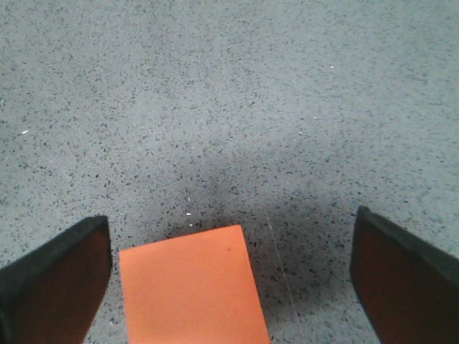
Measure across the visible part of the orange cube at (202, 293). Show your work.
True span ~ 6.0 cm
Opposite edges: (125, 310), (255, 283)
Apparent span = sqrt((255 - 125)**2 + (310 - 283)**2) = 133 px
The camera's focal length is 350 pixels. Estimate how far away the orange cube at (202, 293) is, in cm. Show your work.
Distance from the camera = focal length * true span / apparent span = 350 * 6.0 / 133 = 15.8 cm
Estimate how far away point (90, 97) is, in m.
0.27
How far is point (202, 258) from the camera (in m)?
0.17
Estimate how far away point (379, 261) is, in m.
0.09
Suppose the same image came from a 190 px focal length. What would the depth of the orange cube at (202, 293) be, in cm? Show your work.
Distance from the camera = focal length * true span / apparent span = 190 * 6.0 / 133 = 8.6 cm
